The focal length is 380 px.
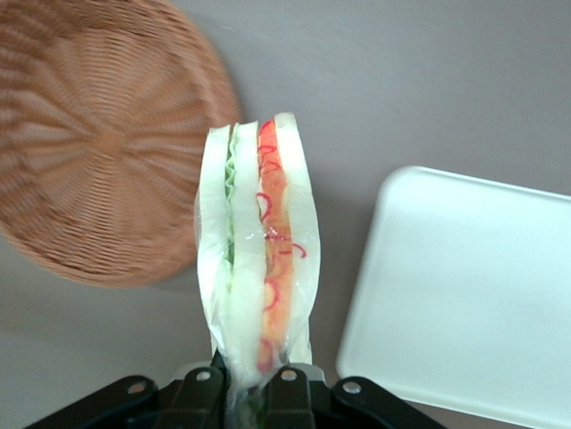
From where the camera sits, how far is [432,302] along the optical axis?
0.411 m

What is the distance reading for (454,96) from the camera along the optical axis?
14.37 inches

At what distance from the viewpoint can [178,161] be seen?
0.392 metres

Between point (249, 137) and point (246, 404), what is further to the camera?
point (249, 137)

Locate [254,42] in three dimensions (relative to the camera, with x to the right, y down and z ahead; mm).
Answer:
(-30, -168, 372)

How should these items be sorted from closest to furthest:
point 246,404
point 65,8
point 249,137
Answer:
point 246,404, point 249,137, point 65,8

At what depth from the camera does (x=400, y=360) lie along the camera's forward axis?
0.430 meters

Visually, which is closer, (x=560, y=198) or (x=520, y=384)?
(x=560, y=198)

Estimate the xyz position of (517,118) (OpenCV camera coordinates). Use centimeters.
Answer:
(22.3, -9.2, 36.3)

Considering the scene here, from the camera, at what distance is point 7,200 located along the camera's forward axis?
1.305 ft

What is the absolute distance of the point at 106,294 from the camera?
0.453 metres

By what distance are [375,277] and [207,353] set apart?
224 millimetres

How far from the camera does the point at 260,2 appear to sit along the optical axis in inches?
14.33

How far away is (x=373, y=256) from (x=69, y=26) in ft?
1.248

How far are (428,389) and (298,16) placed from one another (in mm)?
430

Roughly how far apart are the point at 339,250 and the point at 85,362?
0.358 m

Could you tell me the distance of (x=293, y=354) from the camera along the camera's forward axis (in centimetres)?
13.0

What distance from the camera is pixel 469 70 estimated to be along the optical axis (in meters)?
0.358

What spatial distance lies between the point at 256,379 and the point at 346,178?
296mm

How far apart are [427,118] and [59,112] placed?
377 mm

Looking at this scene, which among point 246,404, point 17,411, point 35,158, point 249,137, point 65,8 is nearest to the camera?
point 246,404

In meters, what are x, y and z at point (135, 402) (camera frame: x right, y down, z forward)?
(-0.041, 0.052, 0.102)
